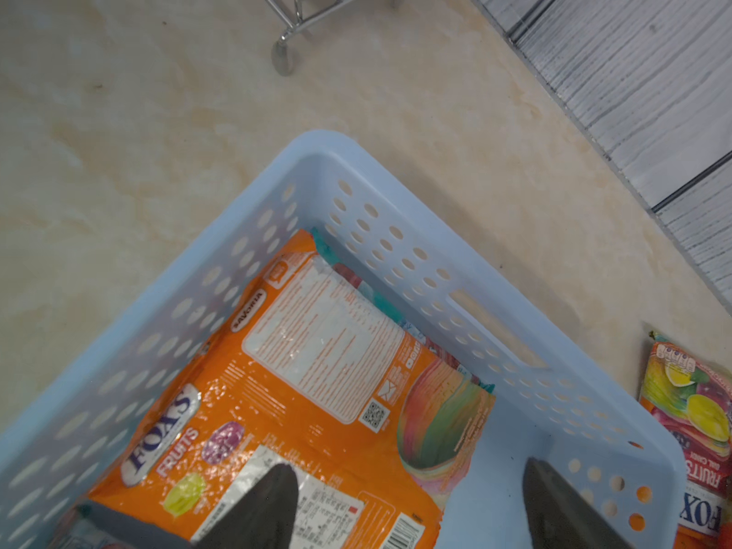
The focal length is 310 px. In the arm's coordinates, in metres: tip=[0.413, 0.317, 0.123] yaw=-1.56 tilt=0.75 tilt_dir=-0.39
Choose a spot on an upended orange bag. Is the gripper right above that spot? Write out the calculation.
Upended orange bag: pixel (313, 387)
Where the gripper would land: (370, 429)
Gap right in the image ≈ -0.029 m
Gap up in the image ≈ 0.018 m
Image right, in the arm's axes = (cos(yaw), sin(yaw)) = (cos(-1.56), sin(-1.56)) = (0.011, -1.000)
Image up, in the arm's axes = (-sin(yaw), cos(yaw)) = (1.000, 0.011)
Move = gap right × image right + gap up × image up = -0.029 × (0.011, -1.000) + 0.018 × (1.000, 0.011) = (0.018, 0.029) m
Target = tip + move = (0.413, 0.317) + (0.018, 0.029) = (0.431, 0.346) m
Length of the move = √(0.018² + 0.029²) = 0.034 m
Lined up (within 0.02 m)? 0.034 ≥ 0.02, so no
